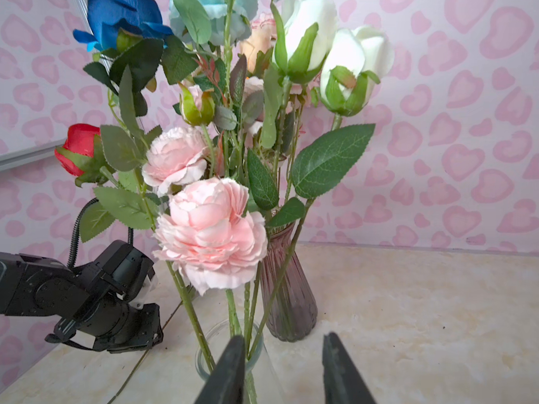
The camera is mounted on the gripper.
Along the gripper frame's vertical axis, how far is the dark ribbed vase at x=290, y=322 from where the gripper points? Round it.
down 30 centimetres
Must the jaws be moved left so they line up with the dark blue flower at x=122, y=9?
yes
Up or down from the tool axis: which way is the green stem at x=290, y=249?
down
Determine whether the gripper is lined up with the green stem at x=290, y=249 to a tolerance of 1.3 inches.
no
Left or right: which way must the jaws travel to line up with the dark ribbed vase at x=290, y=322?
right
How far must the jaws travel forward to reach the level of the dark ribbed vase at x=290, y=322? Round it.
25 centimetres
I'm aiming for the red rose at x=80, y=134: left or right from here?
left
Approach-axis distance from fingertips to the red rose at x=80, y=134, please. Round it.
23 centimetres
